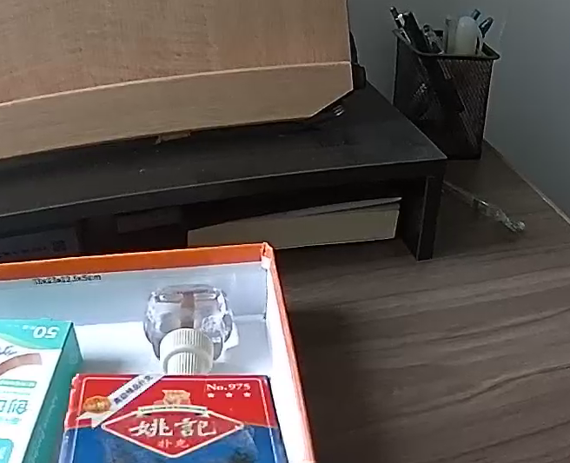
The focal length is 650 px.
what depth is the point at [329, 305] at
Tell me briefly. Roughly 401mm.
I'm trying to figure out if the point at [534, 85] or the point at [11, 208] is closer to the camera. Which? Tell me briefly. Going with the point at [11, 208].
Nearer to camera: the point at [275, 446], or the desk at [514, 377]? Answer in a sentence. The point at [275, 446] is closer to the camera.
